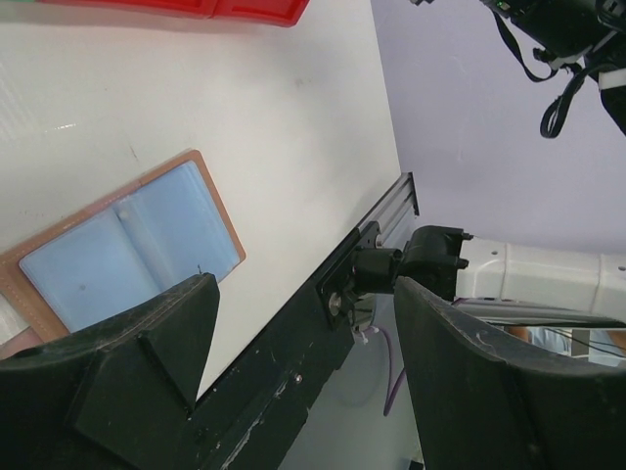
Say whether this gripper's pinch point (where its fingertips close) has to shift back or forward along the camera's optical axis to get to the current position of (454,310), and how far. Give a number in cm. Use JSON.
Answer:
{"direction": "back", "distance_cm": 4.7}

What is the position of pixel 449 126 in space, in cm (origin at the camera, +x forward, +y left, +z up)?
(68.2, -23.6, 20.0)

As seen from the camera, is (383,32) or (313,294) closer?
(313,294)

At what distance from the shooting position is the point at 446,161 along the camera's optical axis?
714 millimetres

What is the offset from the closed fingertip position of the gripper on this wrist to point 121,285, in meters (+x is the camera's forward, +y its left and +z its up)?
(0.095, 0.121, -0.014)

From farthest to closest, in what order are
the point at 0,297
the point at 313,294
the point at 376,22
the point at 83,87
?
the point at 376,22 → the point at 313,294 → the point at 83,87 → the point at 0,297

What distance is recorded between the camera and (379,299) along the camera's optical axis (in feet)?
2.03

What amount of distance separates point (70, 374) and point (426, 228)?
0.46m

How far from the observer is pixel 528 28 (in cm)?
27.2

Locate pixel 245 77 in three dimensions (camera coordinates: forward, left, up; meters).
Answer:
(0.356, 0.067, 0.150)

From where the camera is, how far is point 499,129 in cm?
64.8

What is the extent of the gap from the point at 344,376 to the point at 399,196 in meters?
0.35

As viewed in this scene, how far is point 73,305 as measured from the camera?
220 millimetres

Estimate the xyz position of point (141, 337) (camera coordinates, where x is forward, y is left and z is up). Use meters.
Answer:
(0.086, 0.040, -0.022)

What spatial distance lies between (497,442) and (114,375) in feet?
0.23

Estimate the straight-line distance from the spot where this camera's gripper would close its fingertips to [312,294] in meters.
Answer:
0.30

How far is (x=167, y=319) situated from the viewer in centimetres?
9.9

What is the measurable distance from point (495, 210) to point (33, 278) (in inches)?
28.05

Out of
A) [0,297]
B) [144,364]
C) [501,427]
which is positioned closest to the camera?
[501,427]

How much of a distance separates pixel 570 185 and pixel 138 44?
2.203 ft

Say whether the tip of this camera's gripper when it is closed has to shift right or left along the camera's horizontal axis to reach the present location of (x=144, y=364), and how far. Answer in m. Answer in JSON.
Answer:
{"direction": "left", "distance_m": 0.035}

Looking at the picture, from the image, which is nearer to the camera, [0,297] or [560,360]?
[560,360]

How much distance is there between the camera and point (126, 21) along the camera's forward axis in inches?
10.05

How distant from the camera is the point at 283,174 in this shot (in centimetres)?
40.4

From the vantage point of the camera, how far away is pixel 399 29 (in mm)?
642

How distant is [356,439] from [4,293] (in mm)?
481

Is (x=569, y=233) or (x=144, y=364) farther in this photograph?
(x=569, y=233)
